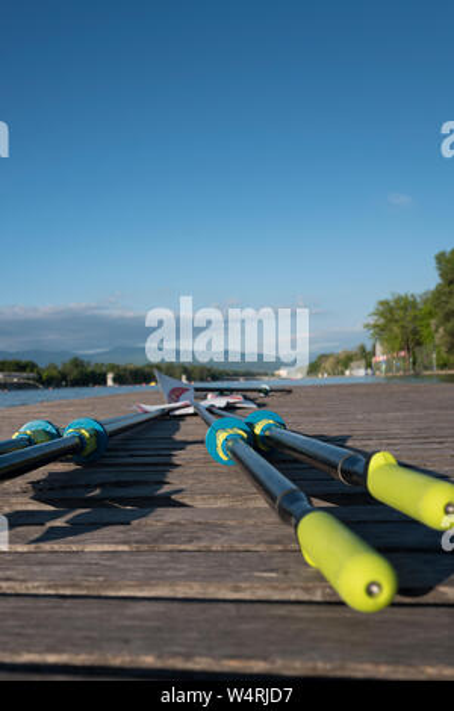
(1) how far apart the black oar shaft @ (317, 453) and the spot at pixel (298, 595)
No need to be exact.
Solution: 2 ft
(2) Need depth of the spot at pixel (301, 595) from the camera. No need to be exact.
Solution: 5 ft
(3) Tell me how far into the scene the black oar shaft @ (317, 453) sits, measured from the camera. No need to be exact.
Solution: 7 ft
(4) farther from camera: the rowing oar @ (306, 521) than the spot at pixel (350, 560)?
Solution: yep
(5) Say the depth of the spot at pixel (298, 595). No need to be exact.
Solution: 5 ft
(6) Less than 10 ft from the camera: is that where the spot at pixel (416, 598) is?
Solution: yep
